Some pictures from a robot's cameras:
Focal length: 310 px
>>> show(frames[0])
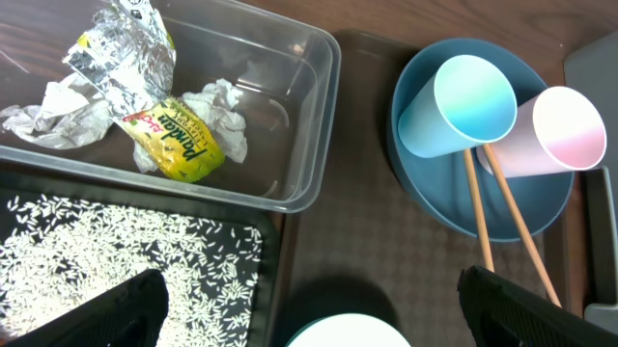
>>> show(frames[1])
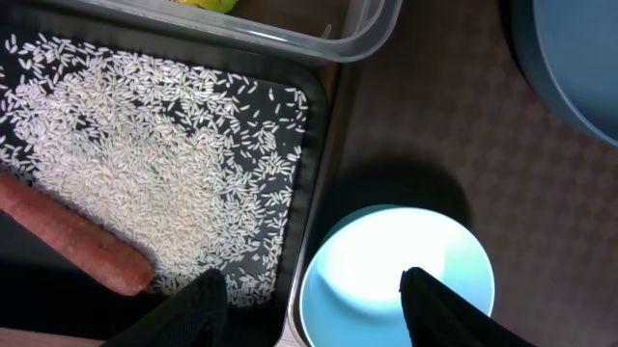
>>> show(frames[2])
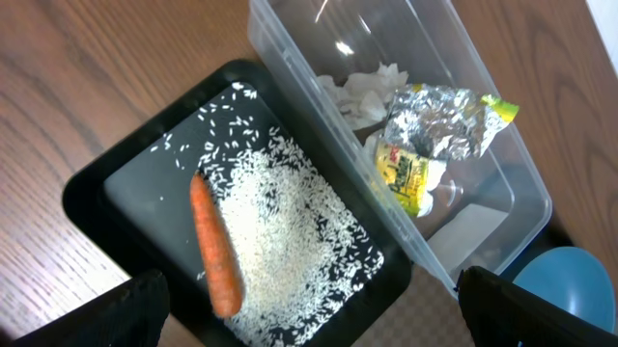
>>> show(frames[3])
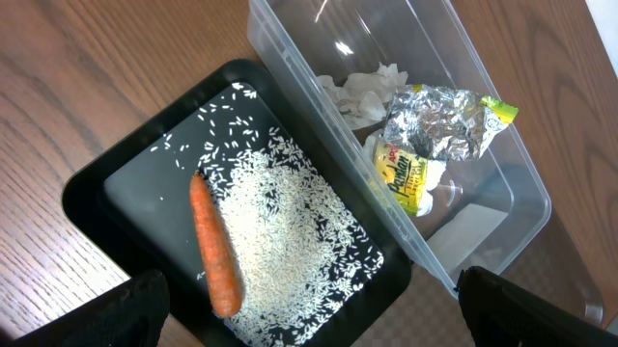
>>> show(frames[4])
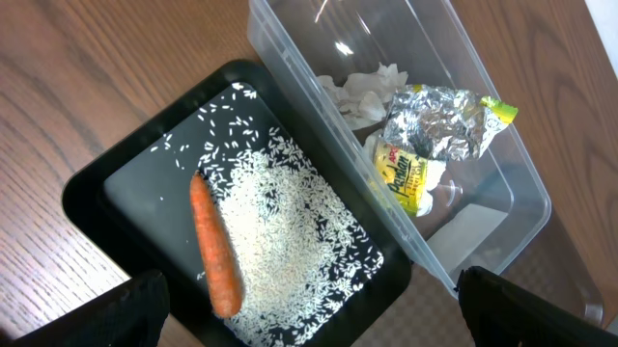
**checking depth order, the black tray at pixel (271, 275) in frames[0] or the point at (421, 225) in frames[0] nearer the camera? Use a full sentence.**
Of the black tray at pixel (271, 275) in frames[0] and the point at (421, 225) in frames[0], the shallower in depth is the black tray at pixel (271, 275) in frames[0].

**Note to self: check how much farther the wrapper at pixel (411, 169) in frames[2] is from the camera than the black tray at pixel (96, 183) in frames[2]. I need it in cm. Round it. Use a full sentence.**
The range offset of the wrapper at pixel (411, 169) in frames[2] beyond the black tray at pixel (96, 183) in frames[2] is 5 centimetres.

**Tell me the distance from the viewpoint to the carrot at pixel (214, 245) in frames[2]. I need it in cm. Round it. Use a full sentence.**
The carrot at pixel (214, 245) in frames[2] has a depth from the camera of 27 centimetres.

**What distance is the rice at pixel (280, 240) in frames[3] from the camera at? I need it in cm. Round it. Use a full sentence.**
From where the picture was taken, the rice at pixel (280, 240) in frames[3] is about 31 centimetres away.

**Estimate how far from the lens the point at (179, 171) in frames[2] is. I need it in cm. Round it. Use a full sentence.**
The scene depth at the point at (179, 171) in frames[2] is 28 centimetres.

